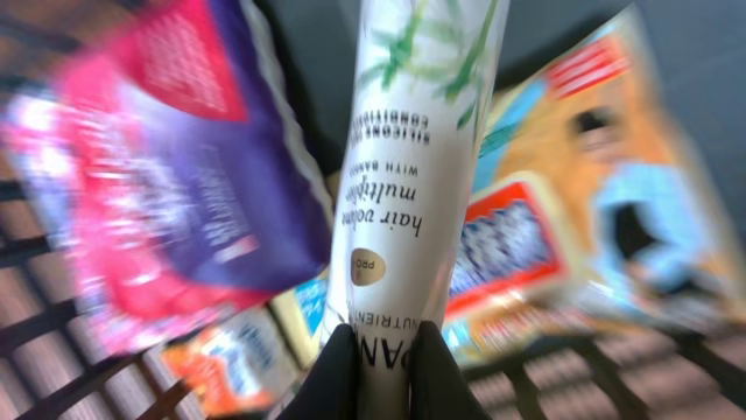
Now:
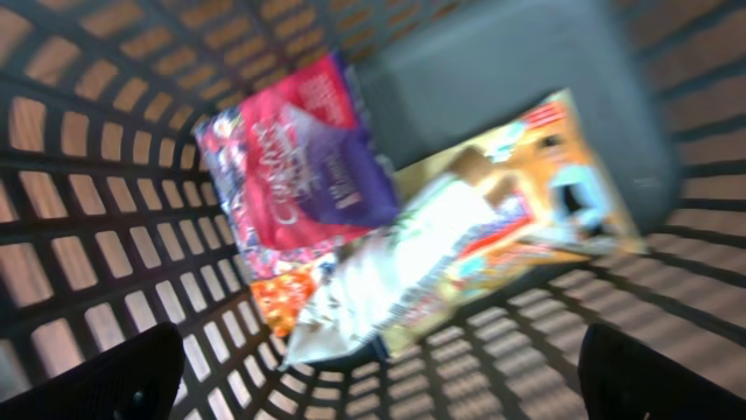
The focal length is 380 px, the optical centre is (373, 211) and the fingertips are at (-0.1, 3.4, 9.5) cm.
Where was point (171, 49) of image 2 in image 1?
out of view
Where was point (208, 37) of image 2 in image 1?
out of view
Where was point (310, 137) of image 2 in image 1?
[168, 136]
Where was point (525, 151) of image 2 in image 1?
[549, 139]
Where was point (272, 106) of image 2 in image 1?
[100, 80]
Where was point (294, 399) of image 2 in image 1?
out of view
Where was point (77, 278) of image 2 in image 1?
out of view
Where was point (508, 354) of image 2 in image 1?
out of view
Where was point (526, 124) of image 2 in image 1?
[551, 88]
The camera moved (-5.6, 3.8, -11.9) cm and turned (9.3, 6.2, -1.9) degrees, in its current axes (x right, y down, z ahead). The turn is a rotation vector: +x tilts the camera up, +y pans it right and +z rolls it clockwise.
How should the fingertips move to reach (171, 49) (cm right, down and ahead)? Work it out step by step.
Match in image 1: out of view, so can't triangulate
Depth by eye ≈ 20.4 cm
Right of the camera ≈ -11.0 cm
Down from the camera ≈ -8.8 cm
Offset = (right, down, depth) − fingertips = (-11.0, -8.8, 20.4) − (-0.1, 3.4, 9.5) = (-10.9, -12.2, 10.9) cm
Between the fingers? no
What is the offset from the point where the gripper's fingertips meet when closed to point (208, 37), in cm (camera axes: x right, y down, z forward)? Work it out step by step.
Match in image 1: out of view, so can't triangulate
Depth by eye ≈ 20.7 cm
Right of the camera = (x − centre x) × depth ÷ focal length = (208 − 373) × 20.7 ÷ 380 = -9.0 cm
Down from the camera = (y − centre y) × depth ÷ focal length = (37 − 211) × 20.7 ÷ 380 = -9.5 cm
Offset = (right, down, depth) − fingertips = (-9.0, -9.5, 20.7) − (-0.1, 3.4, 9.5) = (-8.9, -12.9, 11.2) cm
Between the fingers? no
